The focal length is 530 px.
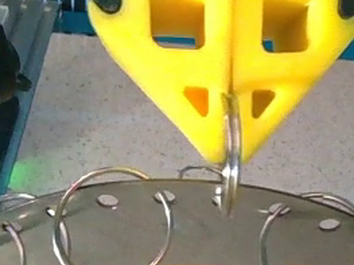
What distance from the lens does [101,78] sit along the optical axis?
1.998 feet

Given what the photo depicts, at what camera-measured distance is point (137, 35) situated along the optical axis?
0.092m

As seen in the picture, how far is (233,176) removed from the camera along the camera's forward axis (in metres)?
0.102

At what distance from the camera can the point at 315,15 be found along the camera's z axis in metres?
0.093

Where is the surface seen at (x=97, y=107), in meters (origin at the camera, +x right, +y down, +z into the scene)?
(-0.083, -0.027, 0.569)

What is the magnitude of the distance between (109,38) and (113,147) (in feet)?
1.440

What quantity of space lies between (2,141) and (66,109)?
0.252ft

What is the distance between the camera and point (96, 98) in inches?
22.86

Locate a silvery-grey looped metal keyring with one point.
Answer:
(187, 219)

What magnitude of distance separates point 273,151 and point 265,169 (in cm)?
3.1

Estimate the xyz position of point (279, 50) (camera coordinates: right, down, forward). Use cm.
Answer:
(2.1, -1.7, 10.5)

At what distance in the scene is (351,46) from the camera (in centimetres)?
77.1

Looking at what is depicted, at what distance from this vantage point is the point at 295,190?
51.2 centimetres

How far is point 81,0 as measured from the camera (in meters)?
0.726
